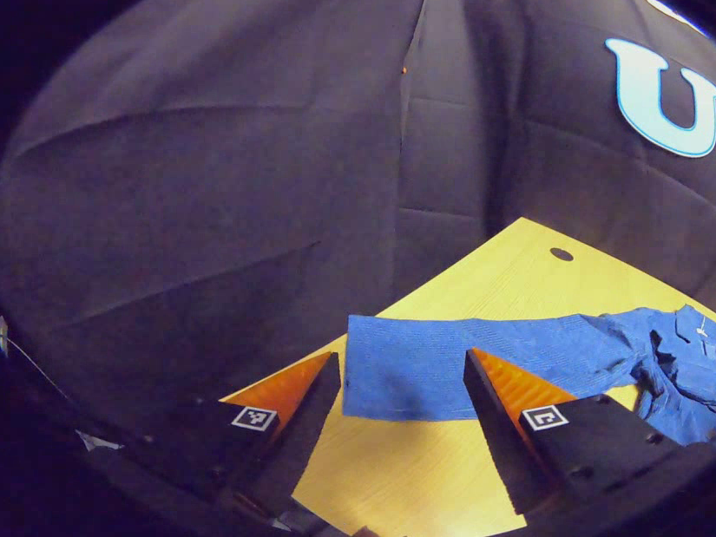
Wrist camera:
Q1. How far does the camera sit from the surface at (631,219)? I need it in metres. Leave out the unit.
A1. 0.364

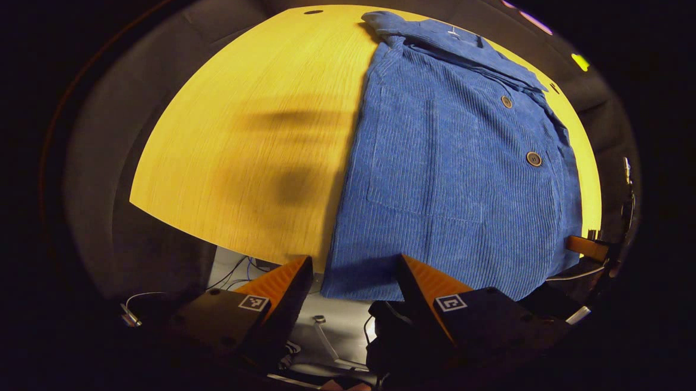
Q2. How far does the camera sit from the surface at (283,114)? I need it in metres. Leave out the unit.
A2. 0.169

